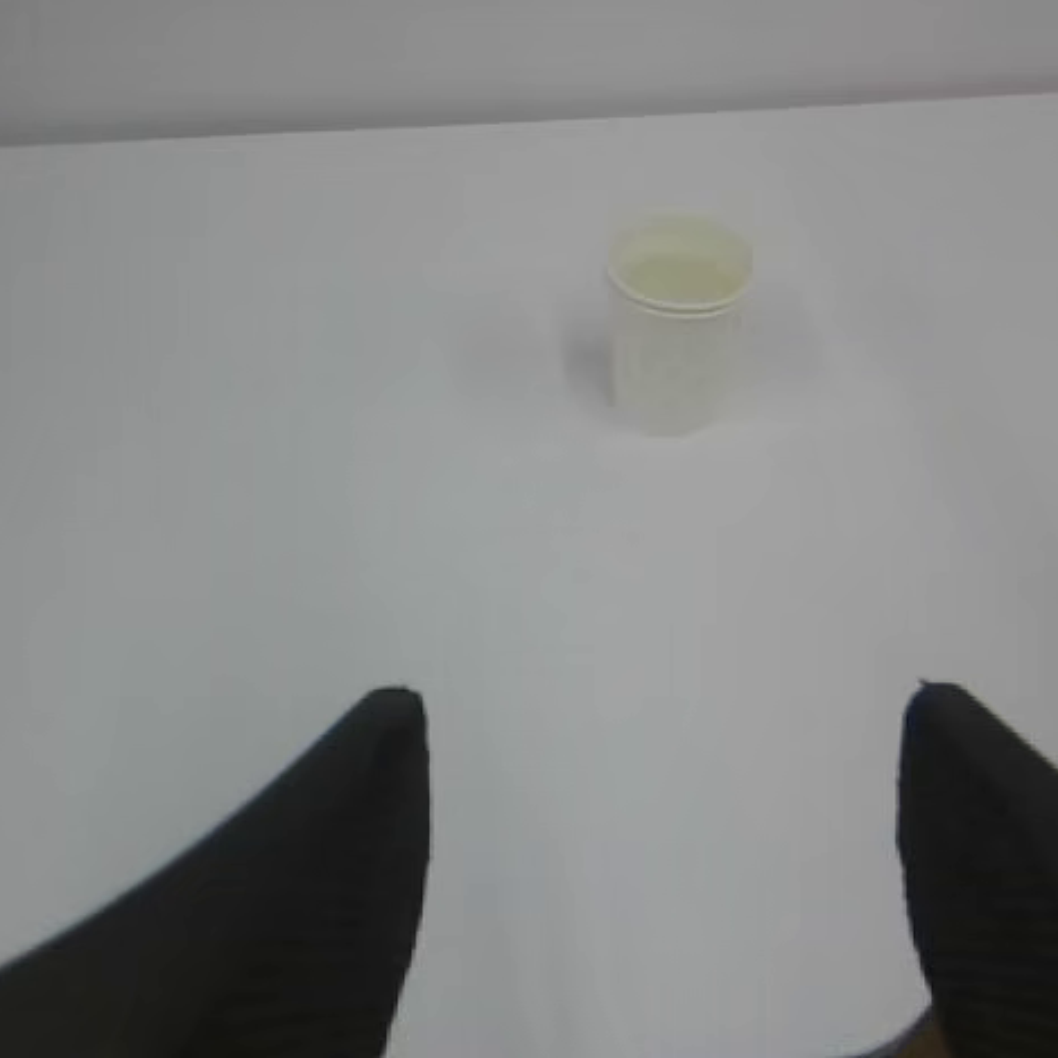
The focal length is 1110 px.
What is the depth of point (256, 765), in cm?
40.0
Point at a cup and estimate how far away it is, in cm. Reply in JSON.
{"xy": [681, 267], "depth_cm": 53.4}
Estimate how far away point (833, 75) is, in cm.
78.8
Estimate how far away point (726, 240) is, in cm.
51.5
